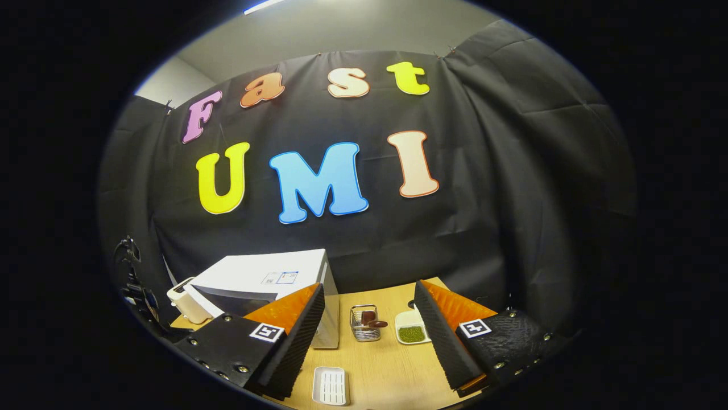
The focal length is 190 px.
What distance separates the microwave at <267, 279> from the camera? 37.3cm.
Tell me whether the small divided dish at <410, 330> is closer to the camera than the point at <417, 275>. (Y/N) Y.
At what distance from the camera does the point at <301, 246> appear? 64.2cm.
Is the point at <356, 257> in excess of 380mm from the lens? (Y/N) Y.
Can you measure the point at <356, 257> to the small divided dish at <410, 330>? 35.6cm.
